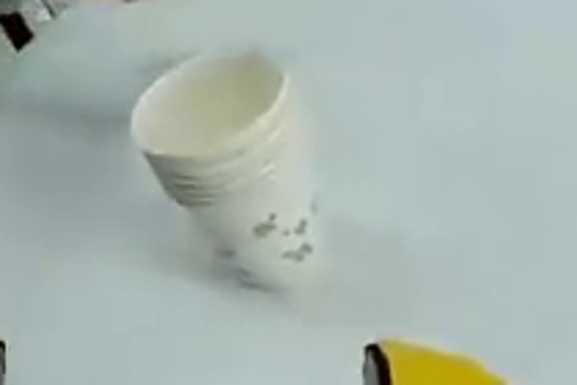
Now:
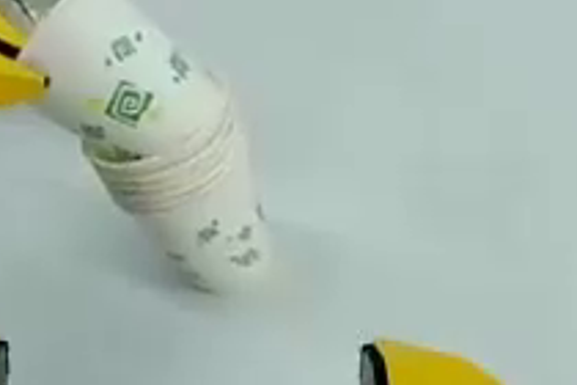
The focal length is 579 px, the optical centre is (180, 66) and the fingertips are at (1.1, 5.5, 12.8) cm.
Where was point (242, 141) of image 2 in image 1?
[300, 133]
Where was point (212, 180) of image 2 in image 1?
[271, 173]
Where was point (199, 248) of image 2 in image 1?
[253, 244]
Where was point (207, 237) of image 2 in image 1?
[263, 232]
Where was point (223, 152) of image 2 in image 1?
[282, 144]
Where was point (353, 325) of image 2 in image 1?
[379, 326]
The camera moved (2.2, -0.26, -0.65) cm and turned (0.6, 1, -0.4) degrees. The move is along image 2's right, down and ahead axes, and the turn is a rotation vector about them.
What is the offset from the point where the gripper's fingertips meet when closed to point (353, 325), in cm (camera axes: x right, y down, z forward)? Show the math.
Match in image 1: (379, 326)
Lens distortion: too large to triangulate
Depth ≈ 25.1 cm
Right of the camera ≈ 8.3 cm
Down from the camera ≈ 12.5 cm
From the fingertips = (right, down, depth) − fingertips = (8.3, 12.5, 25.1) − (1.1, 5.5, 12.8) = (7.2, 7.0, 12.3) cm
Is that point where the fingertips would close? no
